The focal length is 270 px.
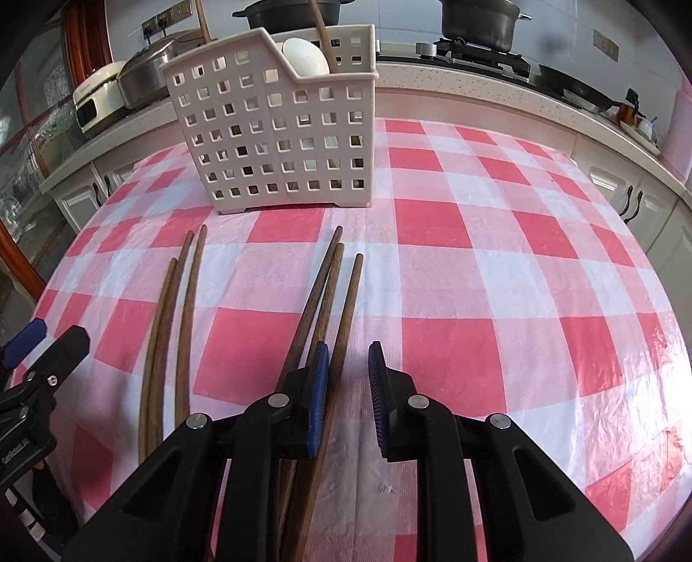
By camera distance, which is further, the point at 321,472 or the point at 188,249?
the point at 188,249

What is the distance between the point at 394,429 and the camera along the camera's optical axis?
67mm

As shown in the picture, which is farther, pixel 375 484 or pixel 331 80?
pixel 331 80

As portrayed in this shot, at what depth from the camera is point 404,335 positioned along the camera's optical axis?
0.14m

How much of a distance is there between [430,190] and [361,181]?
73 mm

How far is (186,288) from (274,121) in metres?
0.13

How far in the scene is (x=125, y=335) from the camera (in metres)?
0.14

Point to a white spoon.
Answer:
(305, 56)

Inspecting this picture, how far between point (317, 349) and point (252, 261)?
9.6 centimetres

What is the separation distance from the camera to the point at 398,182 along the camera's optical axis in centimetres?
23.3

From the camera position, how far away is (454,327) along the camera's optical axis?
0.463 feet

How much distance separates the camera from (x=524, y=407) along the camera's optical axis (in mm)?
108

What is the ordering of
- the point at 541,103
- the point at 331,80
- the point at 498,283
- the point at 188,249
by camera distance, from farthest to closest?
the point at 541,103 > the point at 188,249 > the point at 498,283 > the point at 331,80

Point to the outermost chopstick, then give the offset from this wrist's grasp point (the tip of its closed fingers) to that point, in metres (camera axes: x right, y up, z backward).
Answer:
[350, 298], offset (0.001, 0.029, -0.025)

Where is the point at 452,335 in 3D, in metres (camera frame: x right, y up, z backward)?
(0.058, -0.028, -0.138)

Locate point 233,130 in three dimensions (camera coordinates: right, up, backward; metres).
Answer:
(-0.081, 0.110, -0.154)

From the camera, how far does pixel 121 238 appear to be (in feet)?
0.72

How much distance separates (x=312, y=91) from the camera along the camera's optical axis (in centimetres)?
13.2

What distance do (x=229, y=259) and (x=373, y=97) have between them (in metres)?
0.15

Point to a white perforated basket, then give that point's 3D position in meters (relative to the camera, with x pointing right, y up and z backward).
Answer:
(277,130), at (-0.048, 0.106, -0.155)
